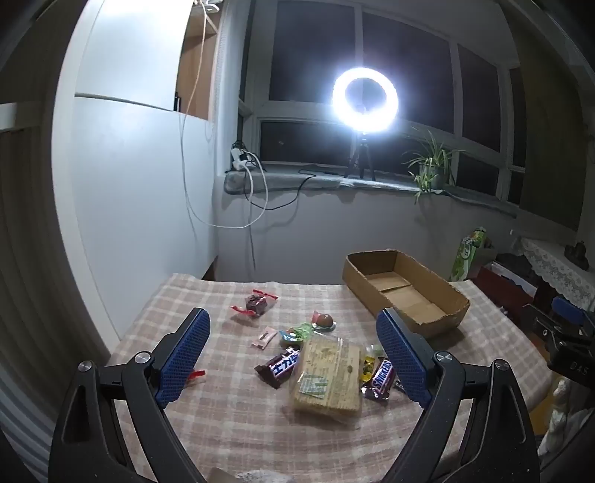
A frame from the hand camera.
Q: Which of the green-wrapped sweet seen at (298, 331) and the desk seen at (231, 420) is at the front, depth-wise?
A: The desk.
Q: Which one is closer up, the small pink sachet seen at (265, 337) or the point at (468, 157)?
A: The small pink sachet seen at (265, 337).
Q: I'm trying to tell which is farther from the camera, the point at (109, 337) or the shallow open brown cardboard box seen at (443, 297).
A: The shallow open brown cardboard box seen at (443, 297).
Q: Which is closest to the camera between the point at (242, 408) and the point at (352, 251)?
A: The point at (242, 408).
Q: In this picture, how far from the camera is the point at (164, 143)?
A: Around 0.407 m.
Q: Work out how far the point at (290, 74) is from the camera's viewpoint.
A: Around 1.215 m.
